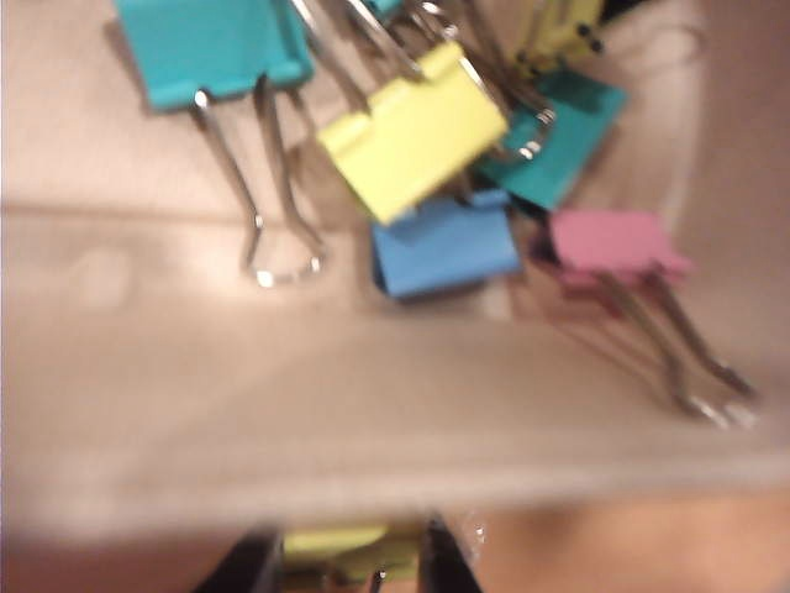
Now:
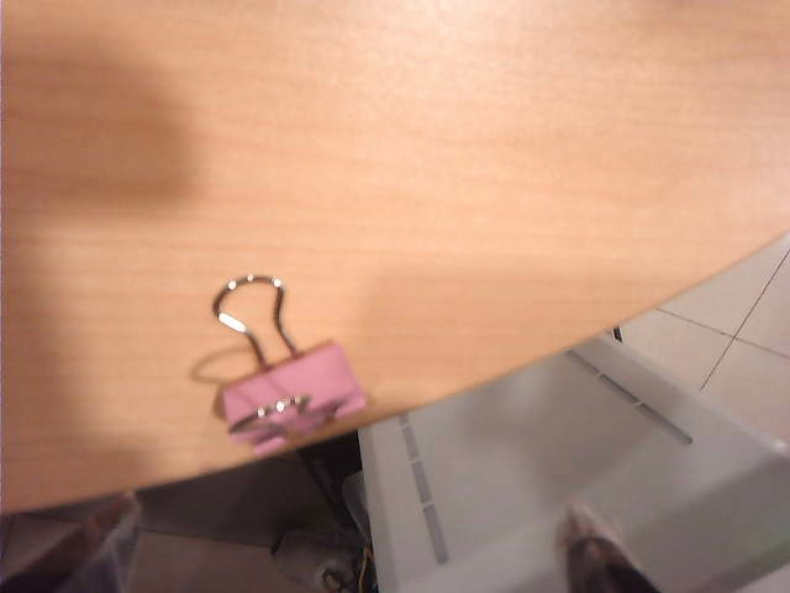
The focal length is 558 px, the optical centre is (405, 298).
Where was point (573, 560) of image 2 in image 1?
on the gripper
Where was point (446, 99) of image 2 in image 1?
out of view
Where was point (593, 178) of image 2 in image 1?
out of view
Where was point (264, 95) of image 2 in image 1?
out of view
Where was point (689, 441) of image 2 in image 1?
out of view
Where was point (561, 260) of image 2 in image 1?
out of view
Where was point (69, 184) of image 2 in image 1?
out of view
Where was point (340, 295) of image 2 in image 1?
out of view
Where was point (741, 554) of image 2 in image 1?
out of view
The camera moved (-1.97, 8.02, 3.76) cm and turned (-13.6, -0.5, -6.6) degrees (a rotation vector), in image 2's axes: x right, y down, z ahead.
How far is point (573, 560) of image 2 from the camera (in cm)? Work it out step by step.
In image 1: it moves with the camera, so can't triangulate
Depth by eye ≈ 8.5 cm
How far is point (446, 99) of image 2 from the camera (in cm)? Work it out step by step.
In image 1: out of view, so can't triangulate
Depth by eye ≈ 10.3 cm
